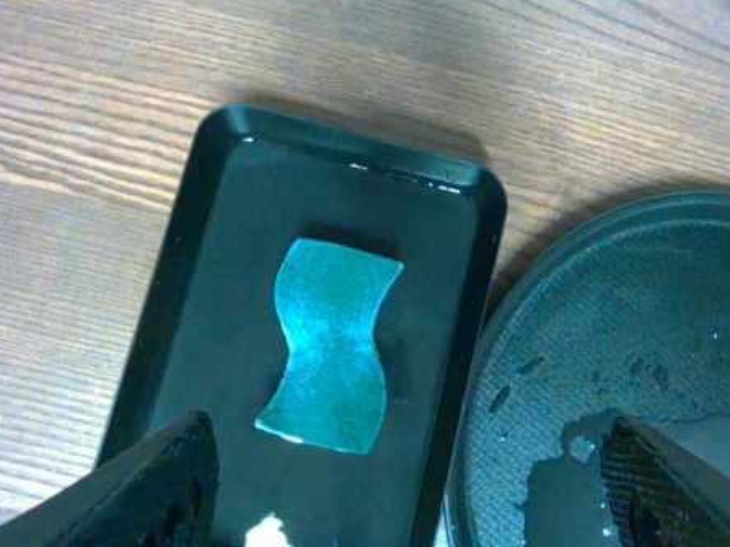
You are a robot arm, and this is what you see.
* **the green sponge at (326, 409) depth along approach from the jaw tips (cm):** 16
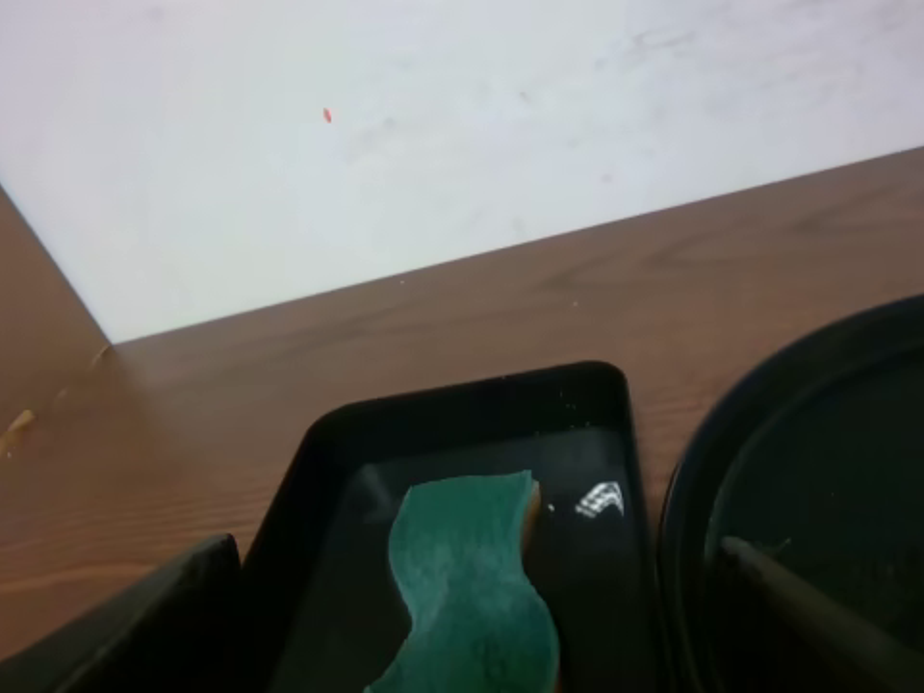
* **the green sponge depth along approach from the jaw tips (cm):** 9
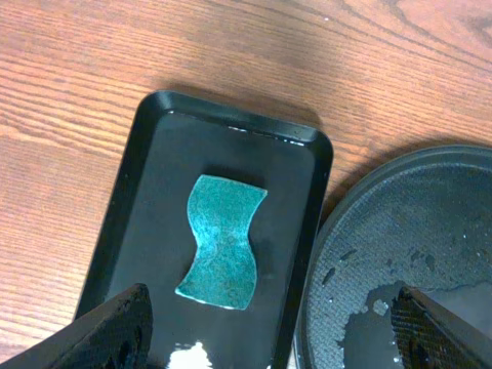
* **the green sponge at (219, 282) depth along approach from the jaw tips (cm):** 16
